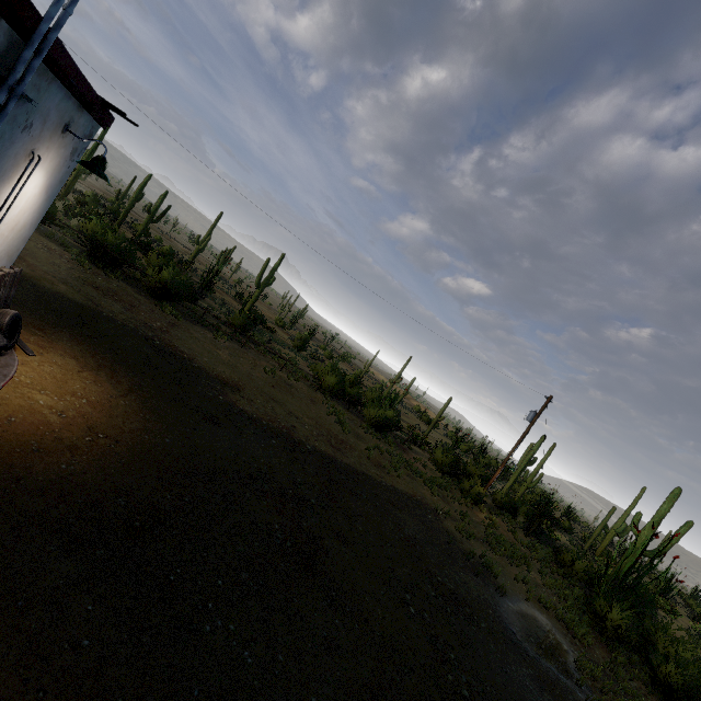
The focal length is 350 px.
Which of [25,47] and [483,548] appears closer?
[25,47]

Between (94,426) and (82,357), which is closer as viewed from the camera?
(94,426)

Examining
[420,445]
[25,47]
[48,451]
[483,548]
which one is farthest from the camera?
[420,445]

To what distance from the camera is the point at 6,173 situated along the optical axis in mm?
4246

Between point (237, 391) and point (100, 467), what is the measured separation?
6.97 m

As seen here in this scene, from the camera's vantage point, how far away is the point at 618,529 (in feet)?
125

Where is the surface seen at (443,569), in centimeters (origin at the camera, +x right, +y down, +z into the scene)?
(266, 627, 1005)

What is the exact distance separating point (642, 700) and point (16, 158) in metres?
18.5

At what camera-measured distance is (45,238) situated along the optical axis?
1475 centimetres

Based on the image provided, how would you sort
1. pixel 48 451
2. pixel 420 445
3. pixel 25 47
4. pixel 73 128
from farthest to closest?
pixel 420 445 → pixel 73 128 → pixel 48 451 → pixel 25 47

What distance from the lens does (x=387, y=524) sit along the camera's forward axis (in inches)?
404

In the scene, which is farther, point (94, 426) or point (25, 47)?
point (94, 426)

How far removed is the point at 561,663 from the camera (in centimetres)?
968

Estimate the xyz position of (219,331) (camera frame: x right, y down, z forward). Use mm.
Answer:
(-7014, -1027, 18781)

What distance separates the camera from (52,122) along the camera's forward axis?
4492mm

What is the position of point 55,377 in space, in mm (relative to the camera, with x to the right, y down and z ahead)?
(-5195, 472, 6168)

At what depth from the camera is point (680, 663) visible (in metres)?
12.5

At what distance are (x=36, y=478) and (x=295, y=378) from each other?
16614 mm

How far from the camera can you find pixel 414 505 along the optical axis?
1405cm

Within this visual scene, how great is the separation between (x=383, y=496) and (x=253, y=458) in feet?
19.4

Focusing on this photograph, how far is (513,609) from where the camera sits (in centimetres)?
1091

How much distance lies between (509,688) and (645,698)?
9013 mm

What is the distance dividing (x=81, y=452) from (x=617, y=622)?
62.6ft
